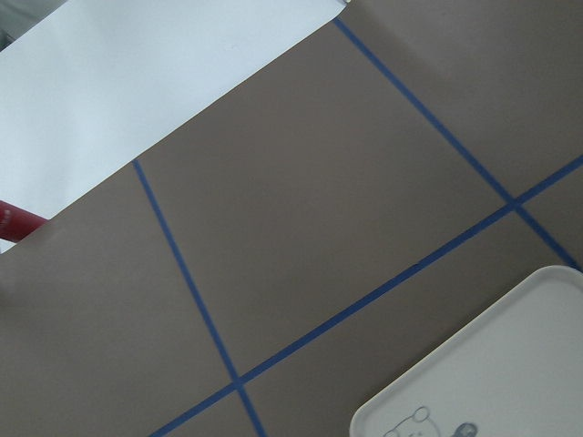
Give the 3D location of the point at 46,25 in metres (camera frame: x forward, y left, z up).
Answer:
(1.080, 0.631, 0.501)

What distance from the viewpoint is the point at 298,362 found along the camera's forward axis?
1.669ft

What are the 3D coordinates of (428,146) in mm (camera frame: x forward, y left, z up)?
(551, -178, 97)

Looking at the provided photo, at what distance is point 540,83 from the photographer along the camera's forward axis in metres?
0.534

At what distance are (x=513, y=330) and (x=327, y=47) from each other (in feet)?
1.545

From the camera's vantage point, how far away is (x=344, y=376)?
1.601 feet

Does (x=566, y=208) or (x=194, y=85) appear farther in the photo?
(x=194, y=85)

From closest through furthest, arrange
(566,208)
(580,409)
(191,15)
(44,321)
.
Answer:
(580,409), (566,208), (44,321), (191,15)

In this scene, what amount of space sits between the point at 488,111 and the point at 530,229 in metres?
0.164

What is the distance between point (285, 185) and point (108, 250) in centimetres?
29.4

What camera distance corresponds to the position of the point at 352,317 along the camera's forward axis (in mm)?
507

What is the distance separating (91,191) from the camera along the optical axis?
701 millimetres

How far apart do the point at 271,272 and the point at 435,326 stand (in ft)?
0.693

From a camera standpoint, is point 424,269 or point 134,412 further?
point 134,412

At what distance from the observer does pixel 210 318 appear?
0.563 meters

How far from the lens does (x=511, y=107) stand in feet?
1.753

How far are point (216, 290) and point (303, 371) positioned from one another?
6.31 inches

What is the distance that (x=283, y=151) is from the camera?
2.018ft

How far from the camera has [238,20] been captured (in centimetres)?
87.9

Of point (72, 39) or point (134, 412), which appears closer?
point (134, 412)

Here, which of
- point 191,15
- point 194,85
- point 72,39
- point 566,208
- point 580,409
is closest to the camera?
point 580,409

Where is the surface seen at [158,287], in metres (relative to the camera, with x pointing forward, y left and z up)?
(0.603, 0.189, -0.094)

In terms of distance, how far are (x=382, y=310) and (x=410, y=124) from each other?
0.252m
